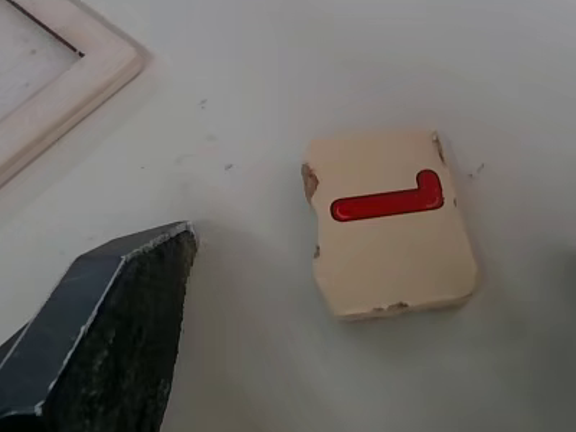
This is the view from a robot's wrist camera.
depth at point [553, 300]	9.3 centimeters
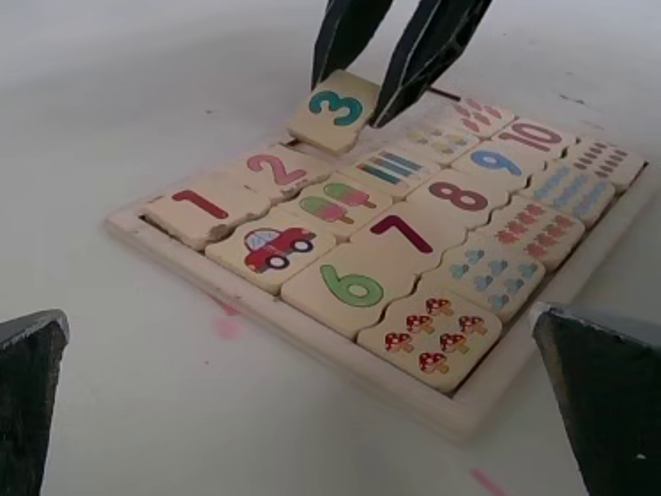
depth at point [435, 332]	19.3 centimeters
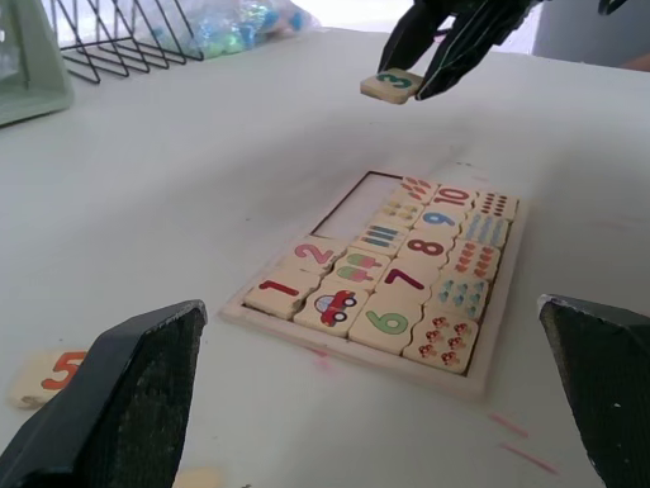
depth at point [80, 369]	6.5 centimeters
